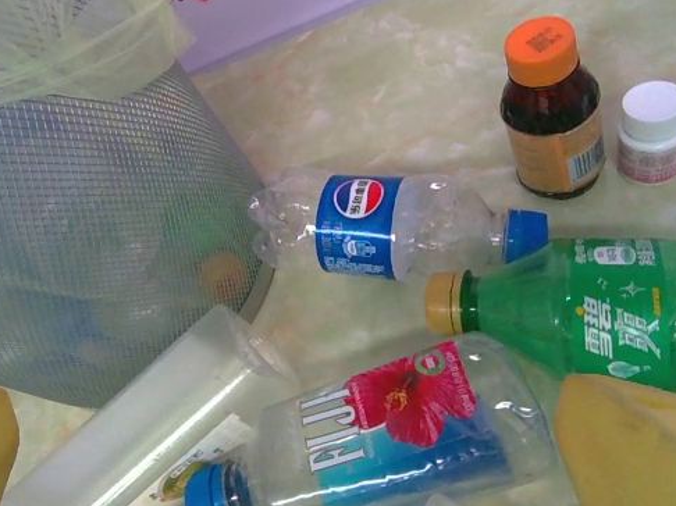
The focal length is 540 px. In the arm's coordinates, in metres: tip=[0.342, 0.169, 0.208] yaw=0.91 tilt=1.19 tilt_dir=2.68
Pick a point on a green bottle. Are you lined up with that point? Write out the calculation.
Green bottle: pixel (604, 314)
Where the gripper would land if it went straight down: below the picture
Error right in the picture ≈ 0.068 m
Error up in the picture ≈ 0.063 m
Picture right, in the arm's axes = (cos(yaw), sin(yaw)) = (cos(0.91), sin(0.91)) = (0.614, 0.790)
Picture up, in the arm's axes = (-sin(yaw), cos(yaw)) = (-0.790, 0.614)
Move = error right × picture right + error up × picture up = 0.068 × (0.614, 0.790) + 0.063 × (-0.790, 0.614) = (-0.008, 0.092) m
Goal = tip + move = (0.342, 0.169) + (-0.008, 0.092) = (0.334, 0.261) m
Length of the move = √((-0.008)² + 0.092²) = 0.092 m
Lined up (within 0.02 m)? 0.092 ≥ 0.02, so no
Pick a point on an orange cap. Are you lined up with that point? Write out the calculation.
Orange cap: pixel (543, 56)
Where the gripper would land if it went straight down: below the picture
Error right in the picture ≈ 0.083 m
Error up in the picture ≈ 0.162 m
Picture right, in the arm's axes = (cos(yaw), sin(yaw)) = (cos(0.91), sin(0.91)) = (0.614, 0.790)
Picture up, in the arm's axes = (-sin(yaw), cos(yaw)) = (-0.790, 0.614)
Move = error right × picture right + error up × picture up = 0.083 × (0.614, 0.790) + 0.162 × (-0.790, 0.614) = (-0.077, 0.165) m
Goal = tip + move = (0.342, 0.169) + (-0.077, 0.165) = (0.265, 0.334) m
Length of the move = √((-0.077)² + 0.165²) = 0.182 m
Lined up (within 0.02 m)? 0.182 ≥ 0.02, so no
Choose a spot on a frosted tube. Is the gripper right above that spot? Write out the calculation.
Frosted tube: pixel (146, 421)
Where the gripper would land if it went straight down: below the picture
Error right in the picture ≈ -0.144 m
Error up in the picture ≈ 0.059 m
Picture right, in the arm's axes = (cos(yaw), sin(yaw)) = (cos(0.91), sin(0.91)) = (0.614, 0.790)
Picture up, in the arm's axes = (-sin(yaw), cos(yaw)) = (-0.790, 0.614)
Move = error right × picture right + error up × picture up = -0.144 × (0.614, 0.790) + 0.059 × (-0.790, 0.614) = (-0.135, -0.078) m
Goal = tip + move = (0.342, 0.169) + (-0.135, -0.078) = (0.207, 0.091) m
Length of the move = √((-0.135)² + (-0.078)²) = 0.156 m
Lined up (within 0.02 m)? 0.156 ≥ 0.02, so no
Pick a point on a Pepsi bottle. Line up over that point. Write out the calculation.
Pepsi bottle: pixel (381, 228)
Where the gripper would land if it went straight down: below the picture
Error right in the picture ≈ -0.010 m
Error up in the picture ≈ 0.133 m
Picture right, in the arm's axes = (cos(yaw), sin(yaw)) = (cos(0.91), sin(0.91)) = (0.614, 0.790)
Picture up, in the arm's axes = (-sin(yaw), cos(yaw)) = (-0.790, 0.614)
Move = error right × picture right + error up × picture up = -0.010 × (0.614, 0.790) + 0.133 × (-0.790, 0.614) = (-0.111, 0.074) m
Goal = tip + move = (0.342, 0.169) + (-0.111, 0.074) = (0.231, 0.243) m
Length of the move = √((-0.111)² + 0.074²) = 0.133 m
Already lined up (within 0.02 m)? 0.133 ≥ 0.02, so no
